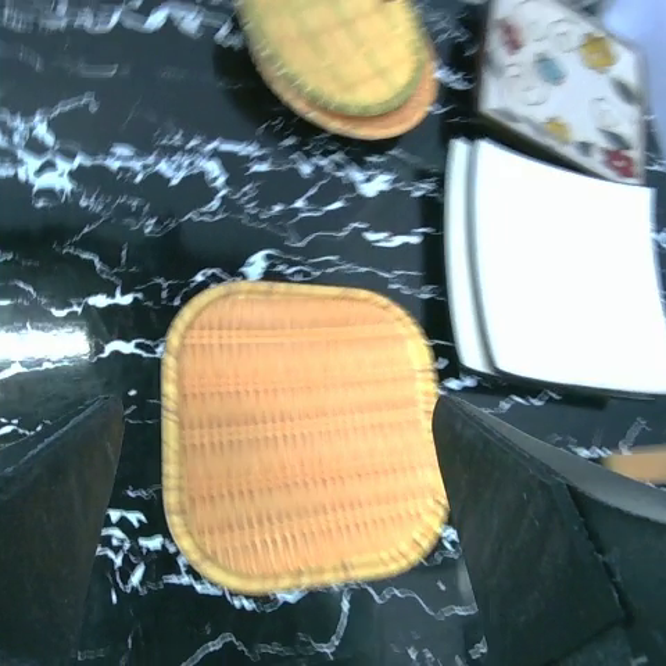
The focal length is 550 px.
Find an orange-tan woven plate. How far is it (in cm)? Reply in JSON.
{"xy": [303, 482], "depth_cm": 36.7}
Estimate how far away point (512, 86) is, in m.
0.535
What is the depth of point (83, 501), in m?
0.119
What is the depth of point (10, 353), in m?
0.333
